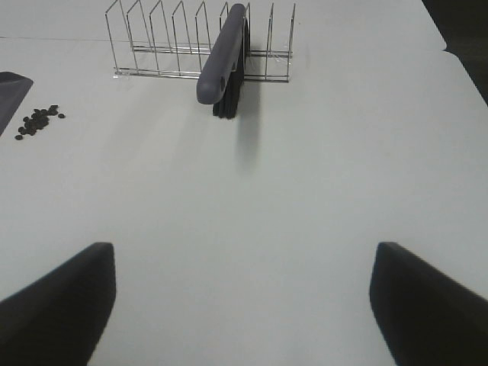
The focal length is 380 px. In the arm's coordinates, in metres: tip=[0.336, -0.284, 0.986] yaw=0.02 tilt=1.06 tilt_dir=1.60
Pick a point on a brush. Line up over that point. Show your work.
Brush: pixel (225, 56)
Going straight down, the gripper lands: below the picture
Error right in the picture ≈ -0.018 m
Error up in the picture ≈ 0.349 m
Picture right, in the arm's axes = (cos(yaw), sin(yaw)) = (cos(0.02), sin(0.02)) = (1.000, 0.020)
Picture up, in the arm's axes = (-sin(yaw), cos(yaw)) = (-0.020, 1.000)
Move = error right × picture right + error up × picture up = -0.018 × (1.000, 0.020) + 0.349 × (-0.020, 1.000) = (-0.025, 0.349) m
Goal = tip + move = (0.336, -0.284) + (-0.025, 0.349) = (0.311, 0.065) m
Distance to move = √((-0.025)² + 0.349²) = 0.350 m
Lined up already (within 0.02 m)? 0.350 ≥ 0.02, so no
